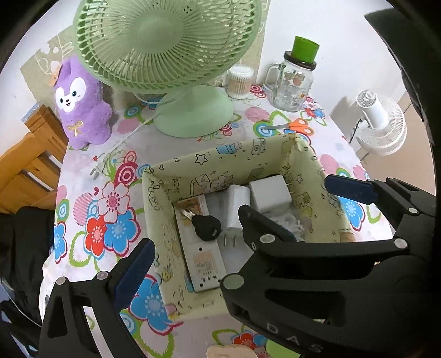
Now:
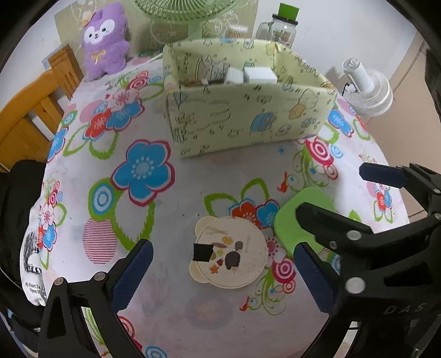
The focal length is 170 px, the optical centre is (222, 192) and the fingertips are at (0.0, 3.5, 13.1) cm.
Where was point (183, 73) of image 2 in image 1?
[175, 193]
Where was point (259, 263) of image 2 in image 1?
out of view
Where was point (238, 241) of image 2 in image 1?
out of view
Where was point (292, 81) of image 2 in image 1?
[308, 204]
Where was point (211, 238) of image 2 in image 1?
out of view
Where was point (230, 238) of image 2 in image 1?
out of view
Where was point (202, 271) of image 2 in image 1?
out of view
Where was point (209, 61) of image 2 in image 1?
[206, 180]
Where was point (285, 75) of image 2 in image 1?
[300, 187]
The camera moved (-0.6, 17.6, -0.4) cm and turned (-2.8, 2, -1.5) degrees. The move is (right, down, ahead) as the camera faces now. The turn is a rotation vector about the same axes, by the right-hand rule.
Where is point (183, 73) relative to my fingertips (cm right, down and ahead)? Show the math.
In image 1: (175, 193)
Lens distortion: too large to triangulate
Depth by eye: about 21.3 cm
Right of the camera: about -6.1 cm
Down from the camera: about -18.6 cm
Offset = (right, down, depth) - fingertips = (-6.1, -18.6, 21.3) - (0.0, 3.5, 13.1) = (-6.1, -22.1, 8.2) cm
Would the fingertips close on that exact spot? no
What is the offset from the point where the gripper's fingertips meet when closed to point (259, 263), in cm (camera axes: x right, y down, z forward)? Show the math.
In image 1: out of view, so can't triangulate
Depth by eye: about 15.6 cm
Right of the camera: about 3.8 cm
Down from the camera: about 7.2 cm
Offset = (right, down, depth) - fingertips = (3.8, 7.2, 15.6) - (0.0, 3.5, 13.1) = (3.8, 3.7, 2.5) cm
Would the fingertips close on that exact spot? no
